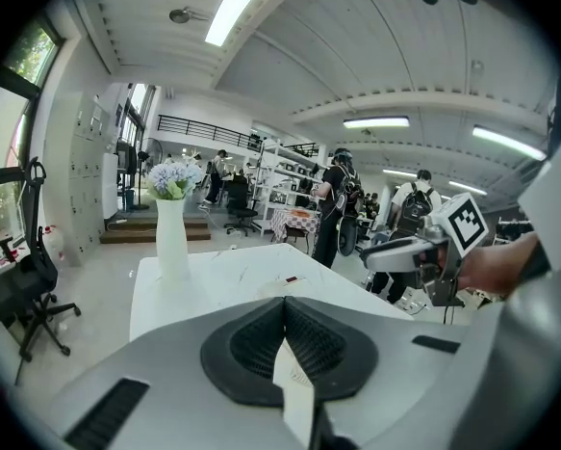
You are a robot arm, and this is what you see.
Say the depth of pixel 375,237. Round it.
Depth: 1.8 m.
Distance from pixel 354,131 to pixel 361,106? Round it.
Approximately 1.4 m.
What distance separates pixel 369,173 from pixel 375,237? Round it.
They're about 4.2 m apart.
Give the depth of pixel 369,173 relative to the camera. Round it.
The camera is 4.8 m from pixel 369,173.
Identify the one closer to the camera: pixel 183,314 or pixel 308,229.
Closer: pixel 183,314
